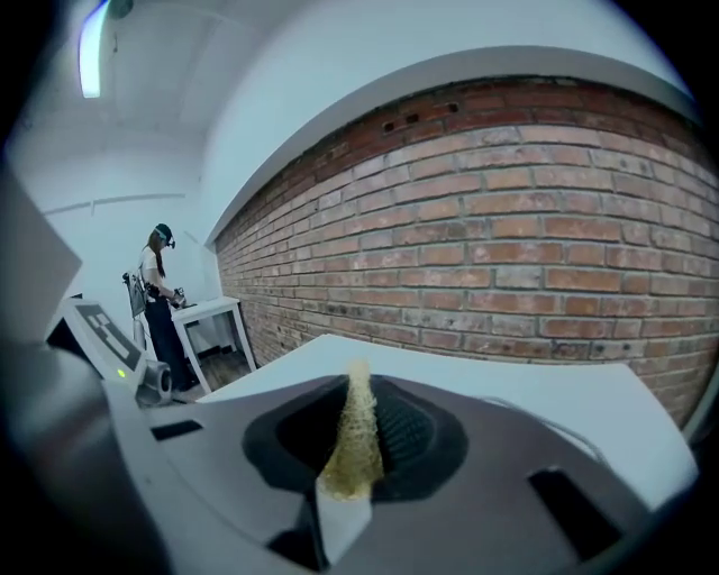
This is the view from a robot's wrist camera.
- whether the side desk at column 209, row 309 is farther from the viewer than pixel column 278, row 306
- Yes
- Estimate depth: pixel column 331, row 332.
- 68.8cm
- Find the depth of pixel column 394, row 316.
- 50.9cm
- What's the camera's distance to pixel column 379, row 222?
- 47.9cm
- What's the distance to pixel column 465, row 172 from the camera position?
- 32.2cm
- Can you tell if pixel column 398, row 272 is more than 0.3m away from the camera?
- Yes
